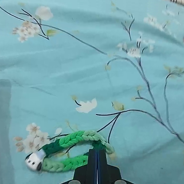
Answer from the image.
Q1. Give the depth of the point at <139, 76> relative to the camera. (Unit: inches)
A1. 8.6 in

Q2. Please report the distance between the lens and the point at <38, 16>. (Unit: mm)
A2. 227 mm

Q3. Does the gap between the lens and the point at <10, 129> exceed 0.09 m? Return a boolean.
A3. True

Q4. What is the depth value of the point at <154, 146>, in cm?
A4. 16.4 cm

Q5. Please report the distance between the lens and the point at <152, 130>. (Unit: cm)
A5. 17.6 cm

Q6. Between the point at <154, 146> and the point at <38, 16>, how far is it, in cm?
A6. 26.2 cm

